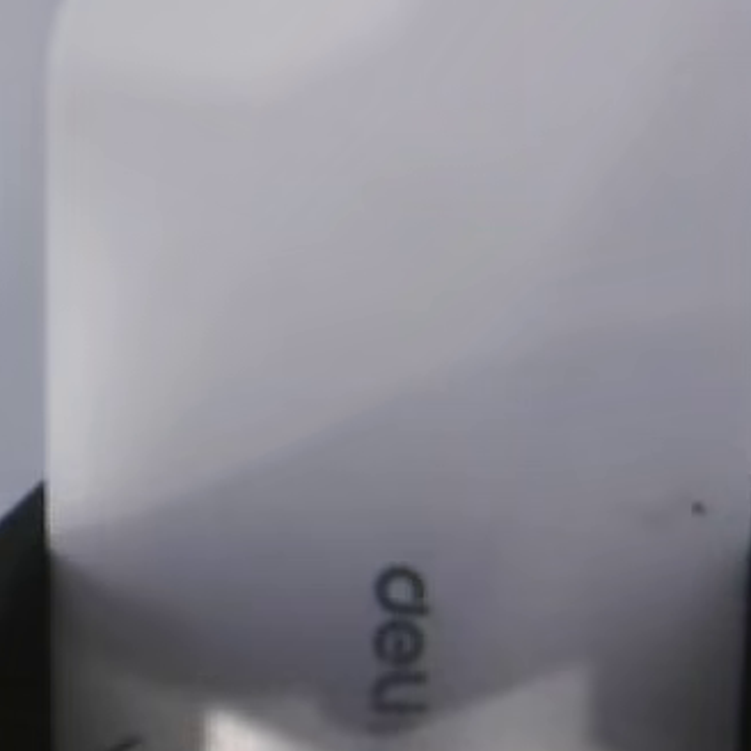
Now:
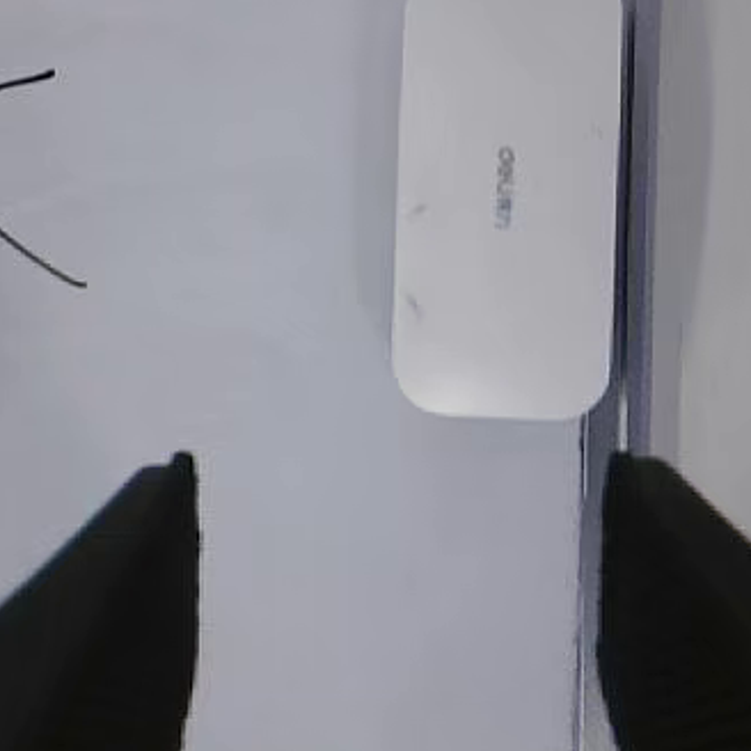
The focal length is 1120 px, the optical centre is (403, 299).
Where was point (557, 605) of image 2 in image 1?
out of view
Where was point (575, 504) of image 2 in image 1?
out of view
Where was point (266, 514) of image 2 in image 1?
out of view
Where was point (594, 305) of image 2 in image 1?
out of view
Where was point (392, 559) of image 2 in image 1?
out of view
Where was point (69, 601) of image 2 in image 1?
on the gripper
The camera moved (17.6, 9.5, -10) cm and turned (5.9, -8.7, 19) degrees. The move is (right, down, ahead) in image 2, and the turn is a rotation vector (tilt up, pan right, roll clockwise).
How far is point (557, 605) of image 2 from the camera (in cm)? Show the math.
Same point in image 1: out of view, so can't triangulate
Estimated depth ≈ 34.2 cm
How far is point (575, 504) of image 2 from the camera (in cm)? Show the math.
Same point in image 1: out of view, so can't triangulate
Estimated depth ≈ 34.1 cm
